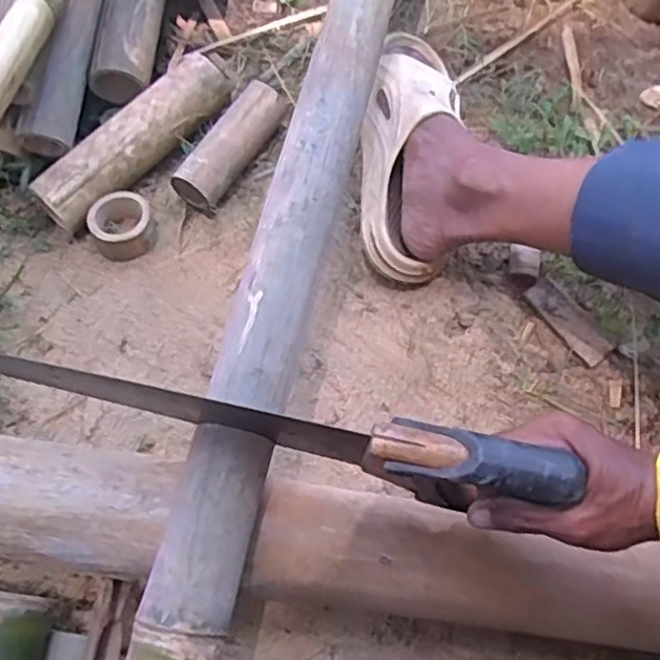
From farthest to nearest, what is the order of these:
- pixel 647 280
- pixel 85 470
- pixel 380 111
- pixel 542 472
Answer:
pixel 380 111, pixel 647 280, pixel 85 470, pixel 542 472

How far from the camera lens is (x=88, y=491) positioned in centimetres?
50.4

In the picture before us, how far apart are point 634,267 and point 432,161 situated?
20.3 cm

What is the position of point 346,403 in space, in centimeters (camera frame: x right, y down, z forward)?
(1.5, 6.9, 66.8)

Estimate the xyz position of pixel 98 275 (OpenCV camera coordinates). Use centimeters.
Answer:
(-24.0, -5.6, 73.4)

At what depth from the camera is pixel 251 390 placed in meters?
0.49

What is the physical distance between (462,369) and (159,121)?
41.5 centimetres

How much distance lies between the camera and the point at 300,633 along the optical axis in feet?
1.94

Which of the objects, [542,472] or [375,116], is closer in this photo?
[542,472]

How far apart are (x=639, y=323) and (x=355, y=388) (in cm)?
29.2

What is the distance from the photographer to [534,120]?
0.78 m

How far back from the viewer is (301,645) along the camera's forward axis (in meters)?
0.59

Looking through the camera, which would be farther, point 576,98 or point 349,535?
point 576,98

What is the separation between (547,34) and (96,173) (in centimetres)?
54.8

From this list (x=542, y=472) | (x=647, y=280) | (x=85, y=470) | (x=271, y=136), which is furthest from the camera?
(x=271, y=136)

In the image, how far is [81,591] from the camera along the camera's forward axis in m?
0.61

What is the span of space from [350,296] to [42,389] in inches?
12.36

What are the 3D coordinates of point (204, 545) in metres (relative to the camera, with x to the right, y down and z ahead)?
(-0.079, 0.136, 0.444)

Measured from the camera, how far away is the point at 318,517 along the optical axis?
0.52 m

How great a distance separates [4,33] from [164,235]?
236 millimetres

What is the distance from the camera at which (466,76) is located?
82.9 centimetres

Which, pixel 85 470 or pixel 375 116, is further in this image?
pixel 375 116

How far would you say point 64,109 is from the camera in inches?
29.81
